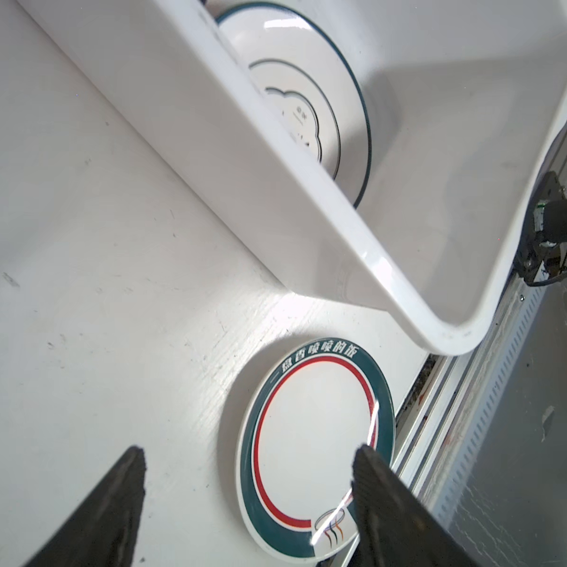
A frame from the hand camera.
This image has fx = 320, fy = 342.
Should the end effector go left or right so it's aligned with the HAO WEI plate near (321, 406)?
Confirmed: right.
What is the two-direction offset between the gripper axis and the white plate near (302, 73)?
To center the white plate near (302, 73) on the tool axis, the gripper moves 2.1 in to the right and 4.4 in up.
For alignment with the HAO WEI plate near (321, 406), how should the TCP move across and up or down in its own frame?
In the gripper's frame, pointing the fingers straight at the HAO WEI plate near (321, 406) calls for a shift of 2.9 in to the right and 6.1 in down.
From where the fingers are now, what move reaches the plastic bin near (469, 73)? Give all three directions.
To get to the plastic bin near (469, 73): 8.6 in to the right, 4.5 in up and 11.6 in forward.
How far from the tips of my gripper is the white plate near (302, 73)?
Approximately 12.0 in.
